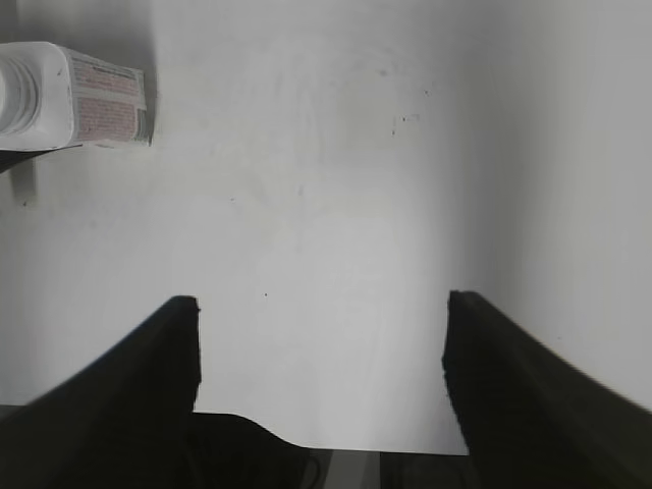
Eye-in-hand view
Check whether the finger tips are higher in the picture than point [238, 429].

yes

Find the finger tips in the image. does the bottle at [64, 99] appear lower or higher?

higher

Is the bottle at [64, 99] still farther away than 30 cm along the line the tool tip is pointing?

no

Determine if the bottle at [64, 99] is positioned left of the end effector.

yes

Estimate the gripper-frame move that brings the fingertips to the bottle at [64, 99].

left 13.1 cm, up 2.5 cm, forward 17.0 cm

